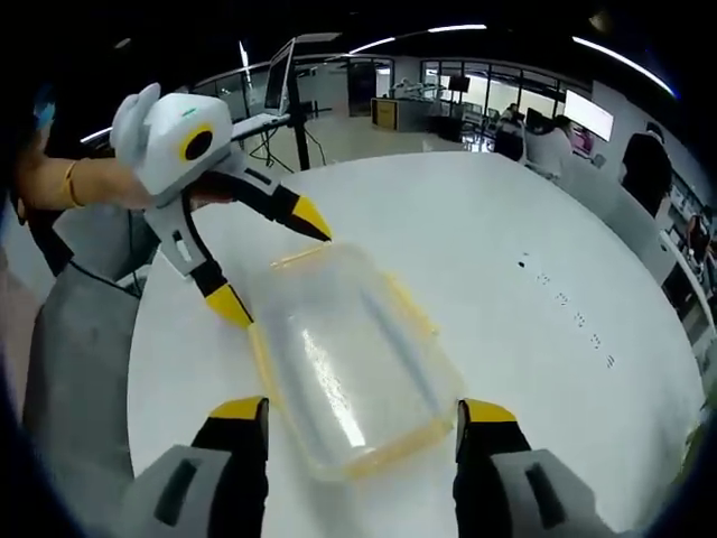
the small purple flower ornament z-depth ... No small purple flower ornament in view
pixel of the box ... <353, 359>
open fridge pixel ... No open fridge in view
